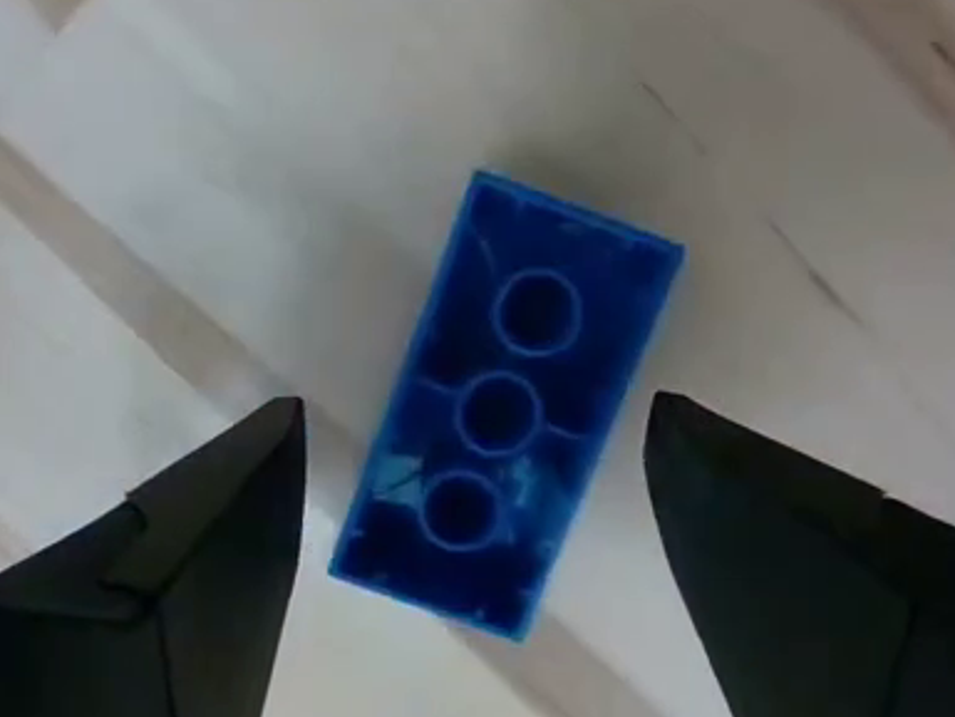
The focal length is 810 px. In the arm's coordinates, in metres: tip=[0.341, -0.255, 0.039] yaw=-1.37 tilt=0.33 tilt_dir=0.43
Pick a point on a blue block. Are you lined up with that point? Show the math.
Blue block: at (554, 279)
Where the gripper would land: (472, 425)
Gap right in the picture ≈ 0.013 m
Gap up in the picture ≈ 0.022 m
Picture right, in the arm's axes = (cos(yaw), sin(yaw)) = (cos(-1.37), sin(-1.37)) = (0.199, -0.980)
Picture up, in the arm's axes = (-sin(yaw), cos(yaw)) = (0.980, 0.199)
Move = gap right × picture right + gap up × picture up = 0.013 × (0.199, -0.980) + 0.022 × (0.980, 0.199) = (0.024, -0.008) m
New position = tip + move = (0.341, -0.255) + (0.024, -0.008) = (0.365, -0.263) m
Length of the move = √(0.024² + (-0.008)²) = 0.025 m
Lined up (within 0.02 m)? 0.025 ≥ 0.02, so no
